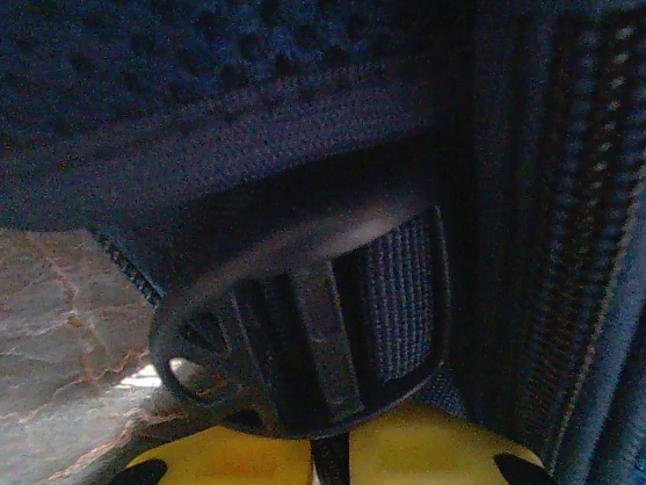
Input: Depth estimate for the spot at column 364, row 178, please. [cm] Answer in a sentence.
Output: It's about 6.1 cm away.
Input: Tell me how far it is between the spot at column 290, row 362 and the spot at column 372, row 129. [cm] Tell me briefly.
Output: Approximately 3.6 cm.
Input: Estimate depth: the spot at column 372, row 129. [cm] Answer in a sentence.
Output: The spot at column 372, row 129 sits about 6.2 cm away.
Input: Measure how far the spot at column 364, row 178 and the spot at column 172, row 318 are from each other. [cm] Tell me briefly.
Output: Estimated: 3.4 cm.
